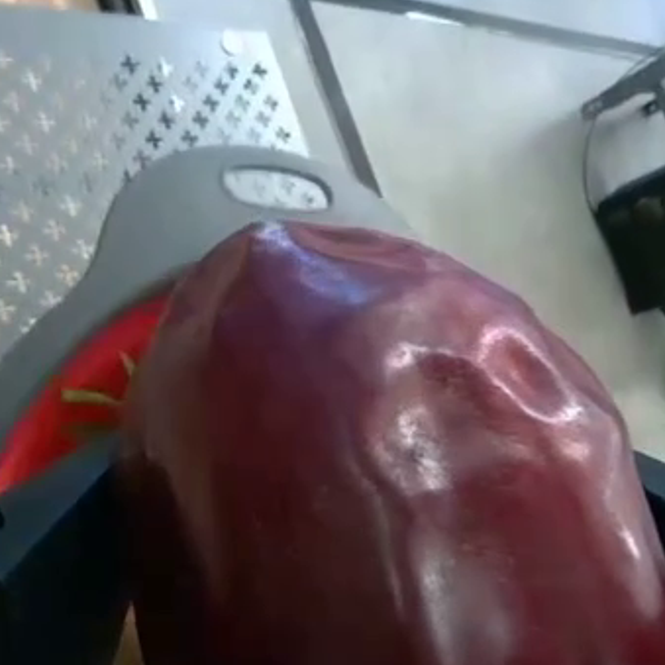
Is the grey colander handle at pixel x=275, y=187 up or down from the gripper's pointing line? For pointing at the grey colander handle at pixel x=275, y=187, the required vertical shift in the gripper frame is up.
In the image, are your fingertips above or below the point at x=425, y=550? The fingertips appear above the point at x=425, y=550 in the image.
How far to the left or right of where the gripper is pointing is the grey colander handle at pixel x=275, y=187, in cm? 1.6 cm left to line up with the grey colander handle at pixel x=275, y=187.
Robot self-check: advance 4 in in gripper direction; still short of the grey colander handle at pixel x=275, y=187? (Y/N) N
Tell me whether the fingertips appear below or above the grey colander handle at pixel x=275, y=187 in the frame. In the frame, the fingertips are below the grey colander handle at pixel x=275, y=187.
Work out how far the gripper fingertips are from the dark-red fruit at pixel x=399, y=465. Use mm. About 49 mm from the dark-red fruit at pixel x=399, y=465.
